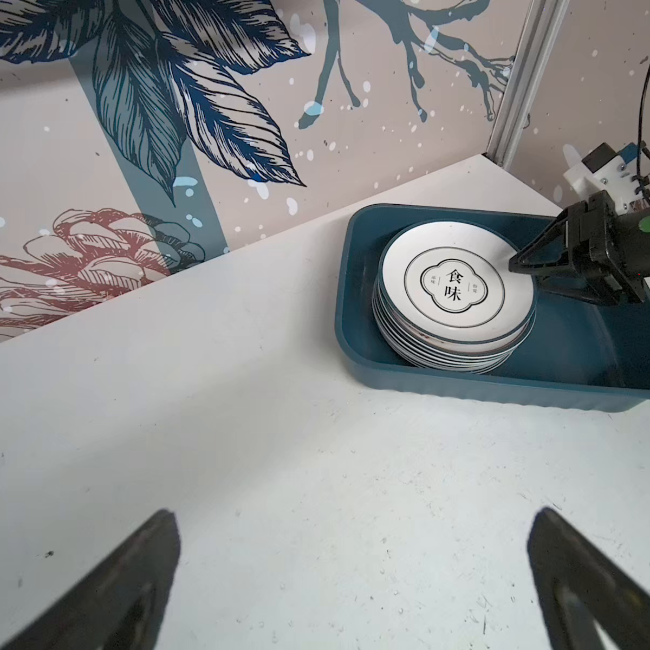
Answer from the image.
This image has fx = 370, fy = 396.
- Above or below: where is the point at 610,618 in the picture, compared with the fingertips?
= below
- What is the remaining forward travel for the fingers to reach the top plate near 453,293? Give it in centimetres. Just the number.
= 33.7
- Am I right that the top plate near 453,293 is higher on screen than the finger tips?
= yes
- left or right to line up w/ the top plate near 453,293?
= right
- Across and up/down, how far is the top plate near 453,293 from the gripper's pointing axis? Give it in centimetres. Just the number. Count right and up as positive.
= (12.5, -8.3)
